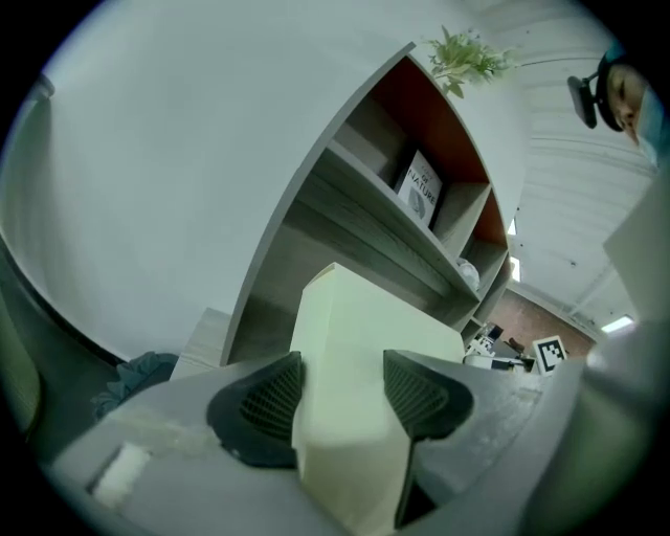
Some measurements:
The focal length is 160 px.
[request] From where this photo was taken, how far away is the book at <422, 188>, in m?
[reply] 0.312 m
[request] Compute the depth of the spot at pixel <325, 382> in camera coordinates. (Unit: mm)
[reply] 77 mm
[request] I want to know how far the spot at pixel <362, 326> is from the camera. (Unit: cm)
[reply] 10.5 cm
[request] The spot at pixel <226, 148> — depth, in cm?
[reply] 19.1 cm
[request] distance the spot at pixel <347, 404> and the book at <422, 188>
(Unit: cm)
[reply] 40.3 cm
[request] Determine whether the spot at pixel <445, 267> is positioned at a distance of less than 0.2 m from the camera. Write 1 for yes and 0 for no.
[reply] 0
